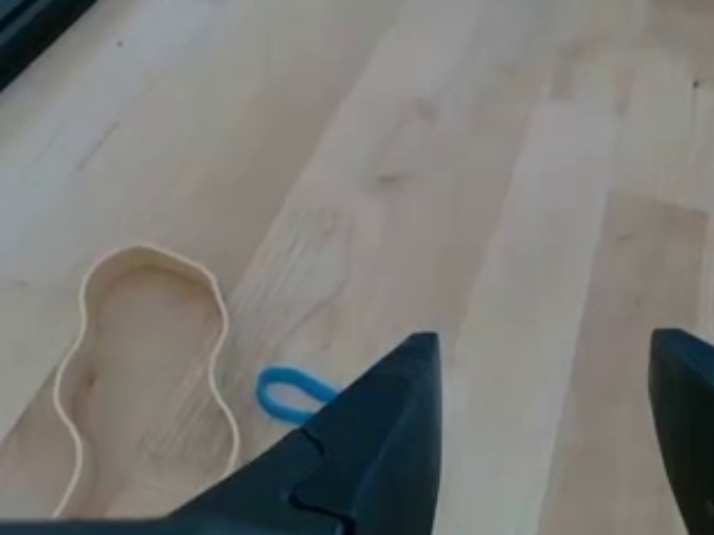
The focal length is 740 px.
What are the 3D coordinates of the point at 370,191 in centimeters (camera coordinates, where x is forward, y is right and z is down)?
(34.5, 0.7, -3.6)

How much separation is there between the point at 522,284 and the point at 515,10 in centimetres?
19.6

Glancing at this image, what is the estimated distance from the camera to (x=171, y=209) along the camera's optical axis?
34.3 cm

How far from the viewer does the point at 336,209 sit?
0.34 metres

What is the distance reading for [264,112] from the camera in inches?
14.82

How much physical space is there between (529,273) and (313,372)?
10.1cm

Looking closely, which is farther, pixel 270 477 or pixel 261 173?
pixel 261 173

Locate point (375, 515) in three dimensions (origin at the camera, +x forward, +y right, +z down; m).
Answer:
(0.067, 0.002, 0.022)

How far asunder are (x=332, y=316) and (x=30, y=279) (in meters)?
0.12

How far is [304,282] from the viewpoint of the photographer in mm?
318

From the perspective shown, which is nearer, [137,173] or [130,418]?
[130,418]

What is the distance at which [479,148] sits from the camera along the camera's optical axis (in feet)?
1.18

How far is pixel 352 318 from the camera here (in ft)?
1.01

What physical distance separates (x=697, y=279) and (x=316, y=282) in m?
0.17

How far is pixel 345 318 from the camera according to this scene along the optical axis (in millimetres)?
307

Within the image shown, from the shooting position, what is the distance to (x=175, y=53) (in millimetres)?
404

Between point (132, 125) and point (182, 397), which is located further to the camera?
point (132, 125)
